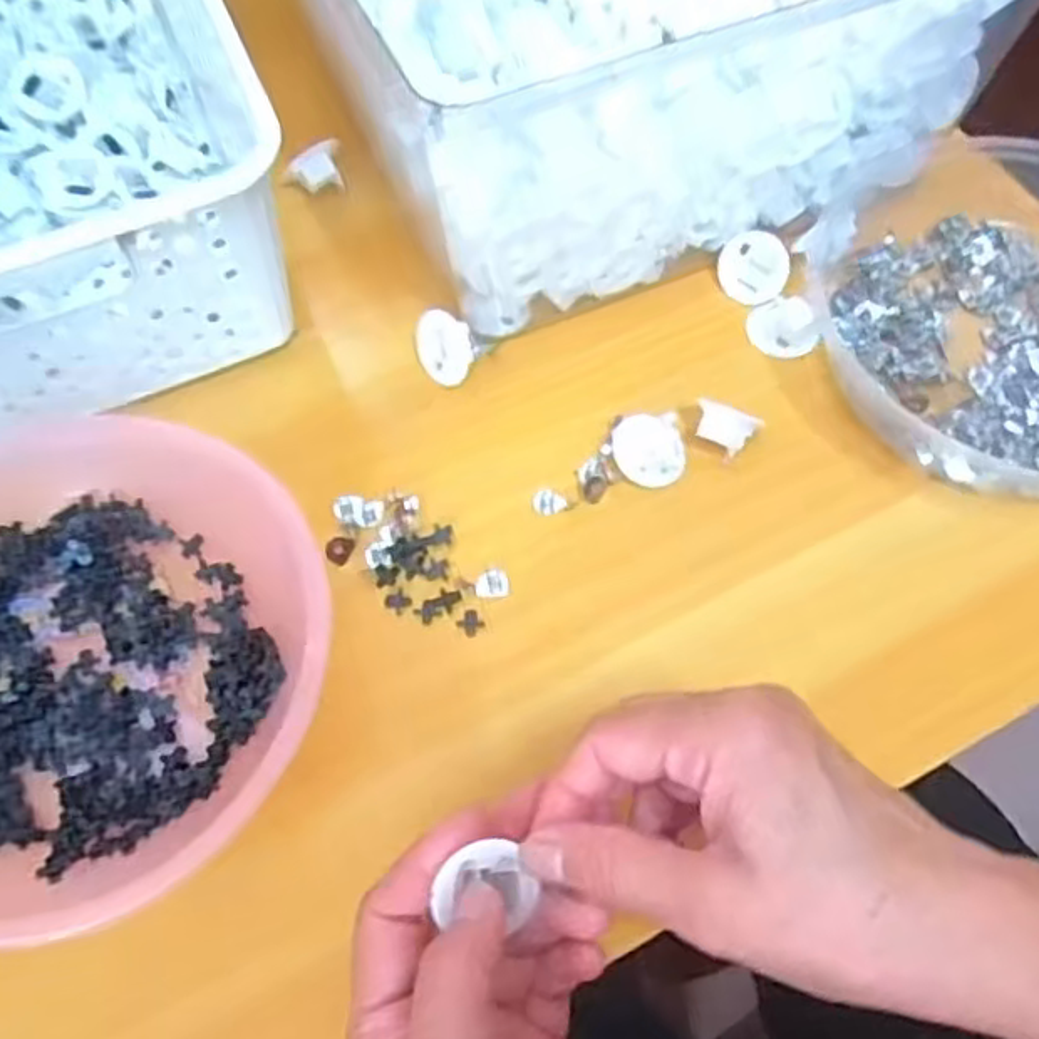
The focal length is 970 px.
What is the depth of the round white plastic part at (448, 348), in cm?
43.8
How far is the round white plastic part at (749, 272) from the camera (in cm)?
45.9
